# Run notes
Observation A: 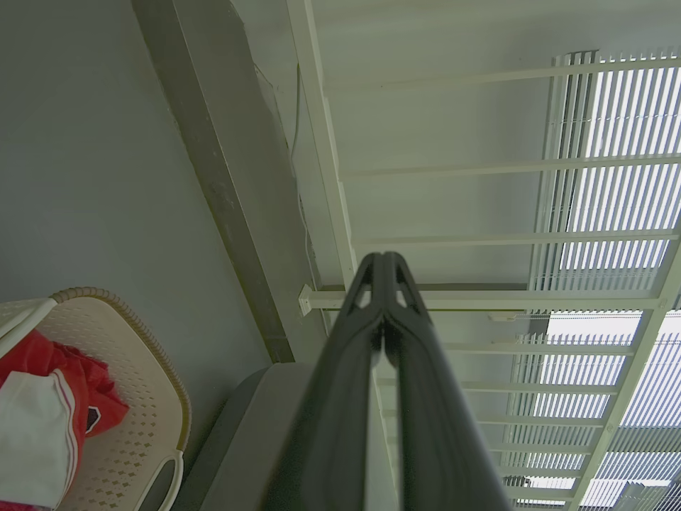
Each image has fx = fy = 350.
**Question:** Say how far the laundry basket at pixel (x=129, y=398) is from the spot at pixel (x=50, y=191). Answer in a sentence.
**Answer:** A straight line from the laundry basket at pixel (x=129, y=398) to the spot at pixel (x=50, y=191) would be 0.294m long.

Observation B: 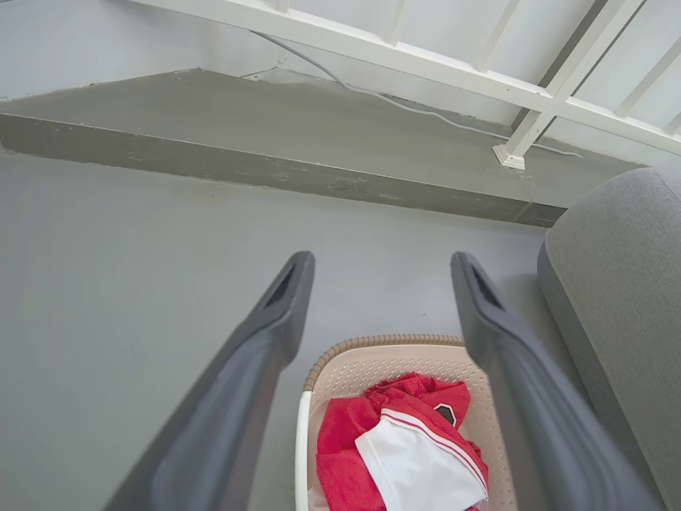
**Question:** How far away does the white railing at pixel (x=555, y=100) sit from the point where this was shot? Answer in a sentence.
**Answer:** The white railing at pixel (x=555, y=100) appears at a camera distance of 0.688m.

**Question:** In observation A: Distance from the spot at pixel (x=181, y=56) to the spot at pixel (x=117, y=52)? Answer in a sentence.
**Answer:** Between the spot at pixel (x=117, y=52) and the spot at pixel (x=181, y=56), the distance is 0.097m.

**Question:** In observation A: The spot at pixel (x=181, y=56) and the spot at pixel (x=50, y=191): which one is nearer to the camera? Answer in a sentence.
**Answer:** From the camera's viewpoint, the closer of the spot at pixel (x=181, y=56) and the spot at pixel (x=50, y=191) is the spot at pixel (x=50, y=191).

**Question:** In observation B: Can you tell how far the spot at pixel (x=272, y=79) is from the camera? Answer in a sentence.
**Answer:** Seen from the camera, the spot at pixel (x=272, y=79) lies at a depth of 0.784m.

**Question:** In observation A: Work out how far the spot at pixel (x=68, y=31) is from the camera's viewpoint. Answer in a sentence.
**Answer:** The estimated depth of the spot at pixel (x=68, y=31) from the camera is 0.473m.

